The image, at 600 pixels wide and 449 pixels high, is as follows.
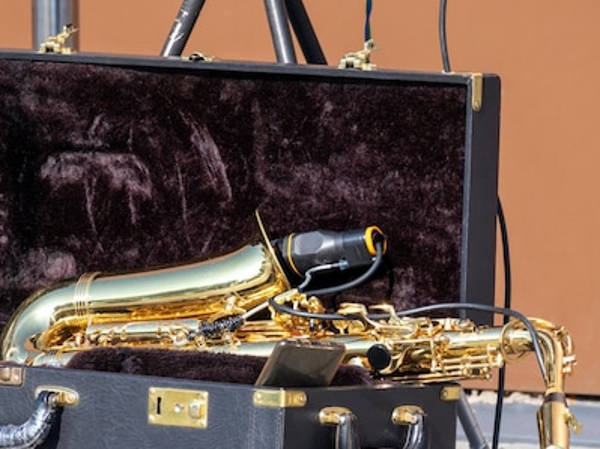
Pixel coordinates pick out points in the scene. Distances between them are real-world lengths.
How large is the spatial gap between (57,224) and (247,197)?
434 millimetres

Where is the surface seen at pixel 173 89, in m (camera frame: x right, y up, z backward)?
(-0.24, 0.26, -5.61)

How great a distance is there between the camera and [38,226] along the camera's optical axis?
583cm

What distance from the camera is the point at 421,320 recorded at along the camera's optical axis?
16.5ft

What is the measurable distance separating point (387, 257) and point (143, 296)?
463mm

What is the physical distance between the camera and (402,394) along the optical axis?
14.6 ft

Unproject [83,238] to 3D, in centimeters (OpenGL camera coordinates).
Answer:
(-43, -3, -581)

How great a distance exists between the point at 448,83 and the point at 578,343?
432 cm

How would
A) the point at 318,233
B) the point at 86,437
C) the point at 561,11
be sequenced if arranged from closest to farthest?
the point at 86,437
the point at 318,233
the point at 561,11

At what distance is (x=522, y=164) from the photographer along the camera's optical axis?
940 centimetres

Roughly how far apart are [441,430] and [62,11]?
8.37ft

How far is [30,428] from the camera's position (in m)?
4.33

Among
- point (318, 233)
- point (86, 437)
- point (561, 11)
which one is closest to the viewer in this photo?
point (86, 437)

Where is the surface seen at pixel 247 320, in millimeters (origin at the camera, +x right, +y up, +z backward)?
(-97, -177, -5422)

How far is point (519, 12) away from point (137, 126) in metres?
3.75

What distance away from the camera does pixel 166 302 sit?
17.9 feet

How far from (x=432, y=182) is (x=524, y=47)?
13.3 ft

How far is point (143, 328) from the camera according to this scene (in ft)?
18.1

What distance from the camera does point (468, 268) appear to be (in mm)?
5130

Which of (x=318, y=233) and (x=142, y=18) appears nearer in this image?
(x=318, y=233)

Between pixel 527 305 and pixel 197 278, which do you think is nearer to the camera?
pixel 197 278

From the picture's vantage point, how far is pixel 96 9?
31.9 feet

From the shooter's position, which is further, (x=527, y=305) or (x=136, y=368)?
(x=527, y=305)
